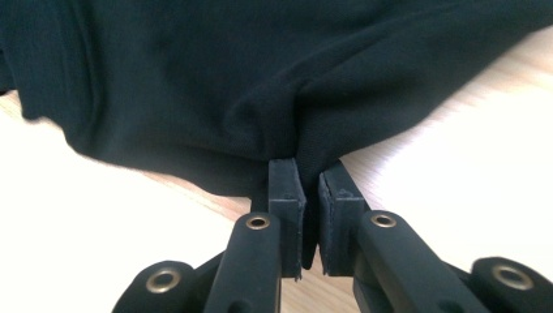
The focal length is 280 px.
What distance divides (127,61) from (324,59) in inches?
4.38

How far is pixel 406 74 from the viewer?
0.365 feet

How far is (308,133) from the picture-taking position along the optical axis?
0.373ft

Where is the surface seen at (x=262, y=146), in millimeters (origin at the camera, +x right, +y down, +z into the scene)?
(-6, -4, 122)

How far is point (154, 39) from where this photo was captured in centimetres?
15.5

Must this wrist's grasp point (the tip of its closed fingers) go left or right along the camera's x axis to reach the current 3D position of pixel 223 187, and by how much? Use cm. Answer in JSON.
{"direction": "left", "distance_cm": 3.3}

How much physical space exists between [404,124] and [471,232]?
0.056m

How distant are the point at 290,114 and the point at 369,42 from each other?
46mm

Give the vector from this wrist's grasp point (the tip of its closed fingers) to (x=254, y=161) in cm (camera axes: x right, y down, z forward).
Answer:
(-1.8, -0.4, 1.6)

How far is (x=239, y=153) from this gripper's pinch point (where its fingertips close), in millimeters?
31

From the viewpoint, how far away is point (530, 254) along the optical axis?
0.118 meters

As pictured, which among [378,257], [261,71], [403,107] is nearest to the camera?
[378,257]

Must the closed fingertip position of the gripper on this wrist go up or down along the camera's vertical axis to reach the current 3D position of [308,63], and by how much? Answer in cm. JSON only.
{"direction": "up", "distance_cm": 4.8}

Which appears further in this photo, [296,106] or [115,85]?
[115,85]

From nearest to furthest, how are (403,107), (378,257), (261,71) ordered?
(378,257) → (403,107) → (261,71)

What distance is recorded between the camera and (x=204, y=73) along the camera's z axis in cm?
14.9

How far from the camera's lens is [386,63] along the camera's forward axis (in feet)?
0.363

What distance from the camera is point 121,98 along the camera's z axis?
0.519ft

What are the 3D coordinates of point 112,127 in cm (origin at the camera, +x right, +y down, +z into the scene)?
(-9.1, -1.6, 15.7)

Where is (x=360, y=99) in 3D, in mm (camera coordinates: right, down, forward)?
(35, -23, 116)

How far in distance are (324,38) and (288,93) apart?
0.039 metres

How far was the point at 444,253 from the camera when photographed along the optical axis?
11.9 cm

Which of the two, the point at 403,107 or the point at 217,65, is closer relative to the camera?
the point at 403,107

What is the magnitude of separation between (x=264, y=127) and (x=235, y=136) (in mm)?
17

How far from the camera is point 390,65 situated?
0.110 meters

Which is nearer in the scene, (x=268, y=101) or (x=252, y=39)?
(x=268, y=101)

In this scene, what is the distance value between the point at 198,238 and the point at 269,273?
10.7 cm
